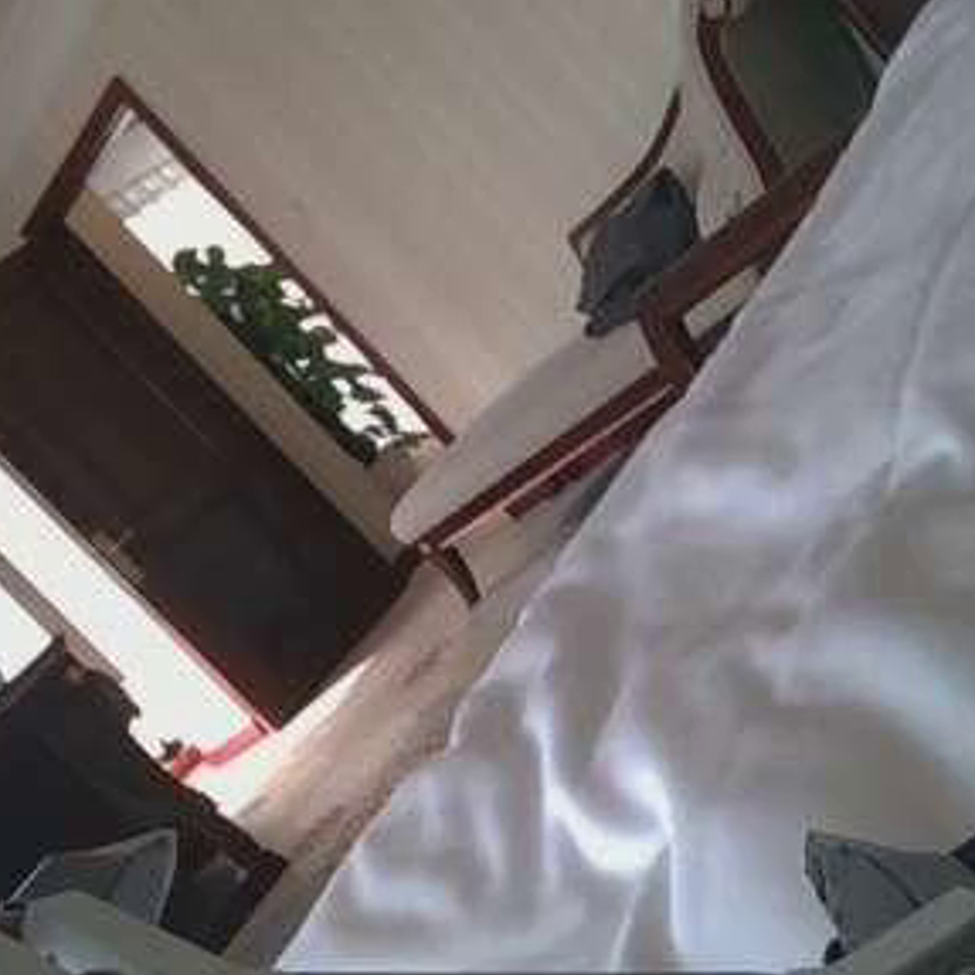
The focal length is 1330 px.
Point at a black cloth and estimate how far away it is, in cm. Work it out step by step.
Location: (643, 236)
Endpoints: (582, 310), (685, 188)
Size in the image = √((685 - 582)² + (310 - 188)²) = 160 px
True size ≈ 40.8 cm
Depth = focal length · true size / size in the image = 1330 · 40.8 / 160 = 339.1 cm
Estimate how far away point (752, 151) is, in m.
2.853
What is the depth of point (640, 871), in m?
0.367
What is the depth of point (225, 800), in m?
4.704
